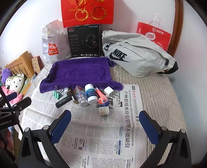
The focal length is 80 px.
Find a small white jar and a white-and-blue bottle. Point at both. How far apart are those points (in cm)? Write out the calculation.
Small white jar: pixel (103, 110), depth ~ 24.5 cm
White-and-blue bottle: pixel (91, 94), depth ~ 27.7 cm
Gap in the image plane ~ 6.6 cm
Depth gap = 27.7 - 24.5 = 3.2 cm
Straight-line distance = sqrt(gap in the image plane**2 + depth gap**2) = sqrt(6.6**2 + 3.2**2) = 7.3 cm
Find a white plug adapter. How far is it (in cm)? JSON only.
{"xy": [109, 91], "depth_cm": 29.7}
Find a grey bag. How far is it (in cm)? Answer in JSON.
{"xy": [137, 57], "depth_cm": 32.0}
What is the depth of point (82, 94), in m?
0.28
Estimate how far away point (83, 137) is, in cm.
20.4
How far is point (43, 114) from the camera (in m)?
0.24
